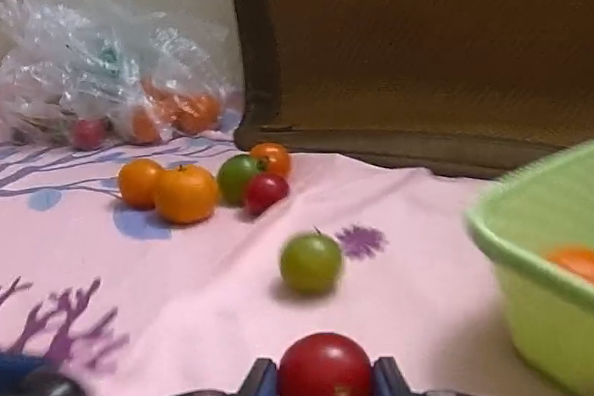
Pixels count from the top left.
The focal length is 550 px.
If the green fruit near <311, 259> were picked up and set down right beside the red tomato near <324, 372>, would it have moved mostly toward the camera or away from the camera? Toward the camera.
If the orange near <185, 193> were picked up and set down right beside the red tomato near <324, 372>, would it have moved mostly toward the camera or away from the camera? Toward the camera.
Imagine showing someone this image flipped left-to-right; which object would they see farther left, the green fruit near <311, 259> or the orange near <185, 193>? The green fruit.
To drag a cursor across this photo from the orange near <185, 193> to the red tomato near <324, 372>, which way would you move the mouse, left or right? Right.
